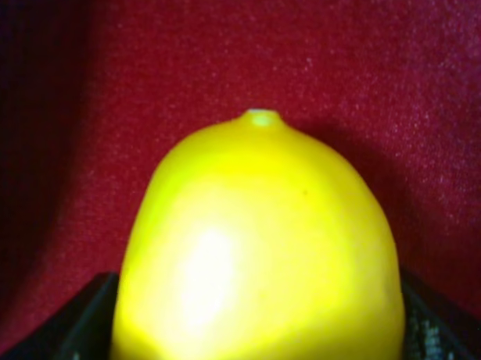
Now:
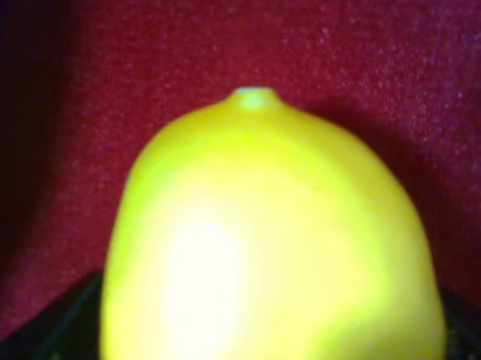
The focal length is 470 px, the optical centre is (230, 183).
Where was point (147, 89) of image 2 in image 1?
[154, 109]
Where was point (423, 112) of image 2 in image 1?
[395, 131]
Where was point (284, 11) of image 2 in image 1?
[273, 43]
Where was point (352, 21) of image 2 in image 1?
[332, 52]
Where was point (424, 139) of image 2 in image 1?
[396, 154]
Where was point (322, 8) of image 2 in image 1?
[306, 41]
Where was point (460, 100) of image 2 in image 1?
[427, 120]
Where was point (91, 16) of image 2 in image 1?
[107, 46]
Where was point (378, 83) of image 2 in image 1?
[356, 105]
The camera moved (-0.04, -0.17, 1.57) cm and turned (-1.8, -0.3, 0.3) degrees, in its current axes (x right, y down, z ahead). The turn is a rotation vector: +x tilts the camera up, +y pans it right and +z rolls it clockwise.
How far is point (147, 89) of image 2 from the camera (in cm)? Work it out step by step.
In image 1: (154, 109)
Lens distortion: small
With the camera's turn undone = (154, 109) rotated by (1.8, 0.3, -0.3) degrees = (156, 94)
Disparity in x = 156 - 147 = 9 px, too small to triangulate
Estimated depth ≈ 11.1 cm
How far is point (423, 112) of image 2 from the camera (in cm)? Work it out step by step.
In image 1: (395, 131)
Lens distortion: small
With the camera's turn undone = (395, 131) rotated by (1.8, 0.3, -0.3) degrees = (398, 115)
Disparity in x = 398 - 423 = -25 px
Pixels from centre = 398 - 230 = 168 px
Depth = (focal length · move right - pixels from centre · move ahead) / disparity = (470 · (-0.04) - 168 · 1.57) / (-25) = (-18.8 - 263.76) / (-25) = -282.56 / (-25) = 11.3 cm
